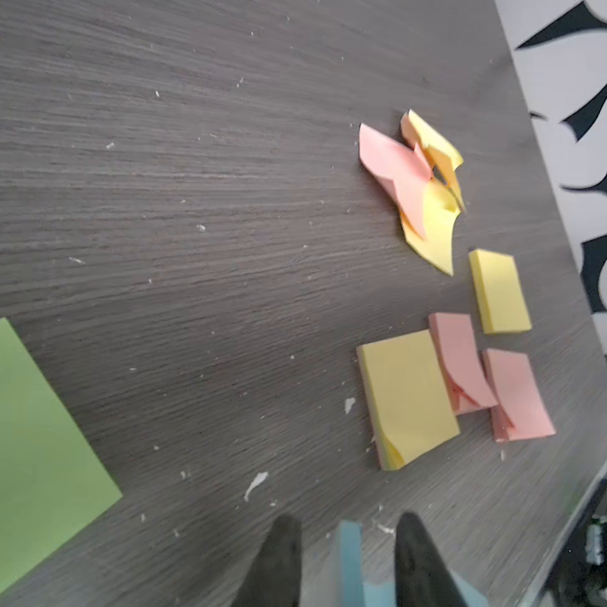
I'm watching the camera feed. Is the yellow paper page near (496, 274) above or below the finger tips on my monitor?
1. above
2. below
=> 1
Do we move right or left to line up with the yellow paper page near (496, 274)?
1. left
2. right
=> 2
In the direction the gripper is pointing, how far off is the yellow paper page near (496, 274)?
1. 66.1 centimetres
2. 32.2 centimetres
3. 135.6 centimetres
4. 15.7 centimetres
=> 2
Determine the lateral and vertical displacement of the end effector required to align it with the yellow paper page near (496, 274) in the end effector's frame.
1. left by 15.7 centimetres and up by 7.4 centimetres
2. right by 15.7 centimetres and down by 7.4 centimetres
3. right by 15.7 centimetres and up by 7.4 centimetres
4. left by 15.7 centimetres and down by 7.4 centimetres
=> 2
